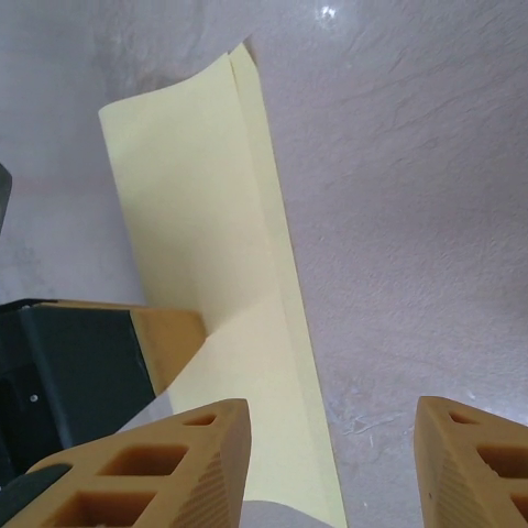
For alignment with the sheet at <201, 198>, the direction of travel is left.
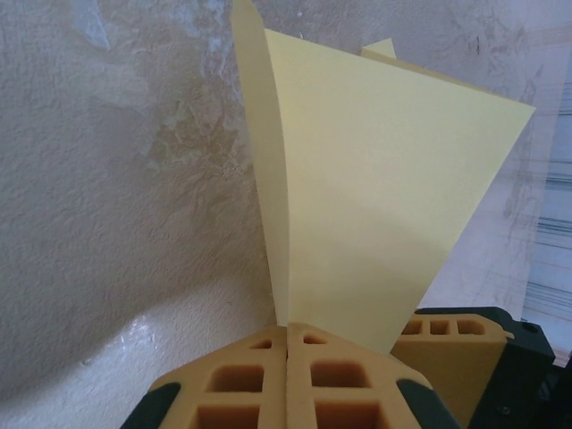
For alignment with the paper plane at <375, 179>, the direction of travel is right.
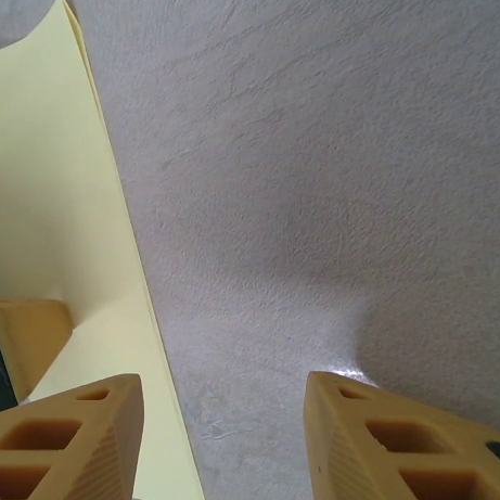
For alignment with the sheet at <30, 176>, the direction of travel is left.
